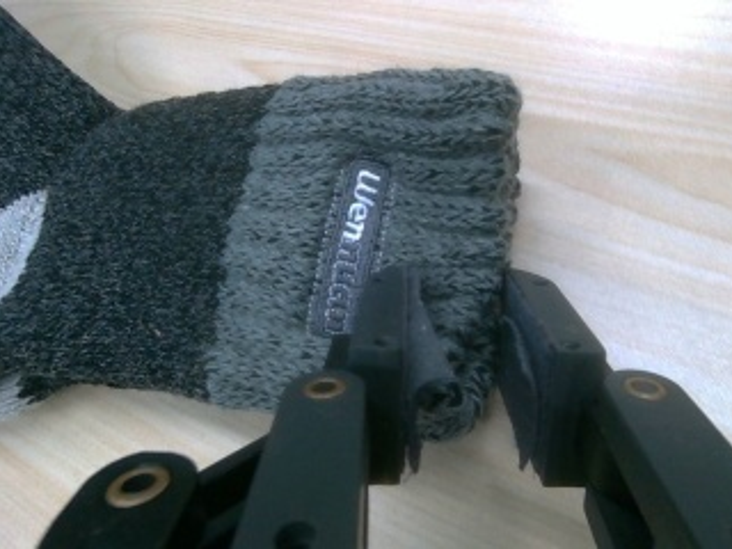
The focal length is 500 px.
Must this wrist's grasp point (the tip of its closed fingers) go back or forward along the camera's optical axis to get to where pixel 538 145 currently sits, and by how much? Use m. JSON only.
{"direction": "forward", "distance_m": 0.031}

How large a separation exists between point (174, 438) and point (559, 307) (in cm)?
11.7

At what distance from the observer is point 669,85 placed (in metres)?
0.135

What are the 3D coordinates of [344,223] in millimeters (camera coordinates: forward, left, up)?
(94, 4, 10)

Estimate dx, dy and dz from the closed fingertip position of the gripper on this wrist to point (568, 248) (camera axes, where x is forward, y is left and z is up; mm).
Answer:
(18, -36, 14)

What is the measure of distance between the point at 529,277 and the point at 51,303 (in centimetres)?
11.7

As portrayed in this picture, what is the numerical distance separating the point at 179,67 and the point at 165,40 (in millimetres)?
19

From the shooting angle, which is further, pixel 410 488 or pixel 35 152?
pixel 35 152

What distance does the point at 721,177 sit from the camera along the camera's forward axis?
122 mm

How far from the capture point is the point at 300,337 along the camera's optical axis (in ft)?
0.312

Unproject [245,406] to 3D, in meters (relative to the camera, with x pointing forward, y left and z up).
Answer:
(0.098, 0.023, -0.025)

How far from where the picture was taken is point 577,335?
0.072 m

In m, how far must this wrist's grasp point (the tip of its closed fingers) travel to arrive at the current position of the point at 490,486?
0.046

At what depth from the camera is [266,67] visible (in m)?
0.186

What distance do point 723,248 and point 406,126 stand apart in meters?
0.088

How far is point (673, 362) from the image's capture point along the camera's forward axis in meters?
0.112

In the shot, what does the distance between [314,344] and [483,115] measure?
0.052 metres

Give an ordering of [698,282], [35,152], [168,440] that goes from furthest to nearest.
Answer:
1. [35,152]
2. [168,440]
3. [698,282]

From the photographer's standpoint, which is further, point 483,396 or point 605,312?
point 605,312

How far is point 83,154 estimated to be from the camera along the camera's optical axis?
0.155 meters

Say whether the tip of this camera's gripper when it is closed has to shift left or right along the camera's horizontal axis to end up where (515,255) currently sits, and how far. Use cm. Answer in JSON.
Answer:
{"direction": "right", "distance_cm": 2.3}

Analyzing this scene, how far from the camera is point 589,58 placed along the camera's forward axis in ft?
0.479

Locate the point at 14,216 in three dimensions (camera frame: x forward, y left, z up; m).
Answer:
(0.160, 0.106, 0.018)

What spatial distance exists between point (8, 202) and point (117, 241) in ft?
0.208

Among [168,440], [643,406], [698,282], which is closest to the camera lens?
[643,406]

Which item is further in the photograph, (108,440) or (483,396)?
(108,440)

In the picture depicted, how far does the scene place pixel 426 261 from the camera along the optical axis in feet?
0.301
